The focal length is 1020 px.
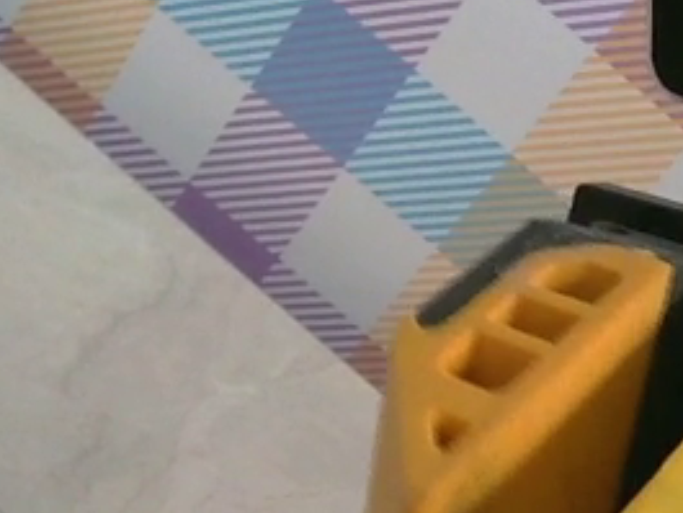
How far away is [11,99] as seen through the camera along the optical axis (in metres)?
0.714

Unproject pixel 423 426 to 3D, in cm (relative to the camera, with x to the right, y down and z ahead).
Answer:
(1.0, 2.0, 11.7)

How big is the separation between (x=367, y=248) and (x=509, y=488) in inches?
25.31

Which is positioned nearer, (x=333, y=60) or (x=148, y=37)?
(x=333, y=60)

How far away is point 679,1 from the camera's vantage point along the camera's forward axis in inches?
6.10

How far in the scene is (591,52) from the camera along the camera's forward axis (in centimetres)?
67.1

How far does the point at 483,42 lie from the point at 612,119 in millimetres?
101

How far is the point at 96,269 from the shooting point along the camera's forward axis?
61.3cm

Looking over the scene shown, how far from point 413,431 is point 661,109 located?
0.592m

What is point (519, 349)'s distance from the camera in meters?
0.129

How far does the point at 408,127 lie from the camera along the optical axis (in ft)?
2.389

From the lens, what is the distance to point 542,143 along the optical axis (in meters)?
0.695

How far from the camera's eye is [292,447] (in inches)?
22.97

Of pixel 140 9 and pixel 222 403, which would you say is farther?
pixel 140 9

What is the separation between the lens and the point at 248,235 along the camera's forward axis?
0.792 m

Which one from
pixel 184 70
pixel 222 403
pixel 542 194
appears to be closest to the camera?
pixel 222 403

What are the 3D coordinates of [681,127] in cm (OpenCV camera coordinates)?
(22.3, -8.5, 65.7)

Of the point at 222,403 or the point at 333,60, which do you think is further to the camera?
the point at 333,60

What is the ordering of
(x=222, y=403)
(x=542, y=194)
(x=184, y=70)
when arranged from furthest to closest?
(x=184, y=70) → (x=542, y=194) → (x=222, y=403)

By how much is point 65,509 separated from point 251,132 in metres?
0.381

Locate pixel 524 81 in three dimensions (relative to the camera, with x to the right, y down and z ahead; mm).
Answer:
(124, -117, 691)

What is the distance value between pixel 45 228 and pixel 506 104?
30.5 centimetres

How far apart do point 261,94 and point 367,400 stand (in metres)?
0.242
